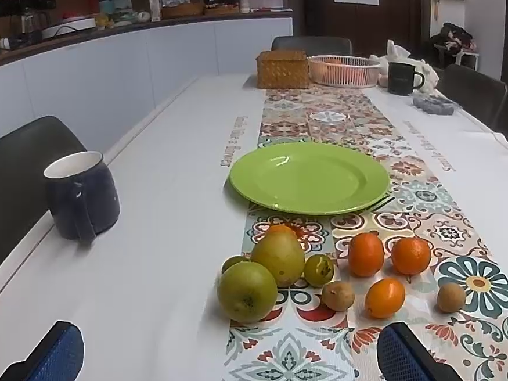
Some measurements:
Which is horizontally closer to the left edge of the image, the dark blue mug or the yellow-green pear?
Answer: The dark blue mug.
Is a rightward sweep from the image centre the one that risks meeting the dark blue mug?
Answer: No.
